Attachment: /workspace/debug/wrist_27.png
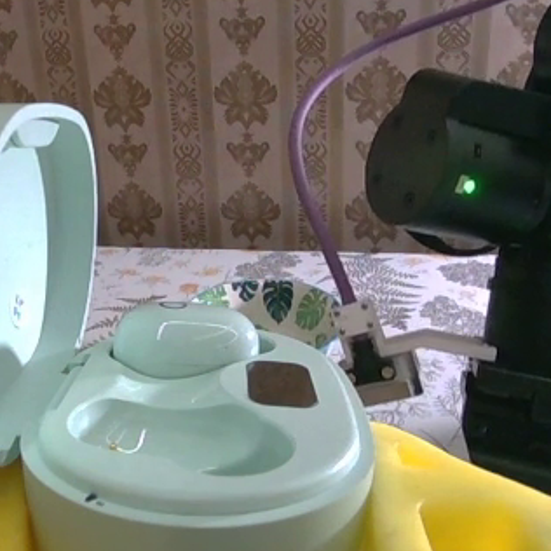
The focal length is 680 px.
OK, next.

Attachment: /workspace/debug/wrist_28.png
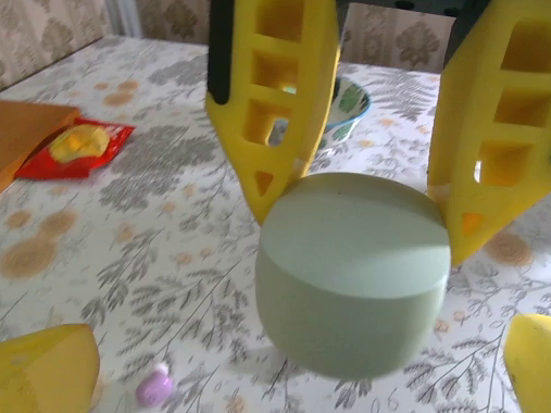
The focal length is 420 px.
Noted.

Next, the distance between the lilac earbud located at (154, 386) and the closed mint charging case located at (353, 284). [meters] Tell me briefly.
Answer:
Best guess: 0.226 m.
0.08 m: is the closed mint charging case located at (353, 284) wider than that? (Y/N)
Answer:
N.
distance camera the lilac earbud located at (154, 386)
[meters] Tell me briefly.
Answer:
0.252 m.
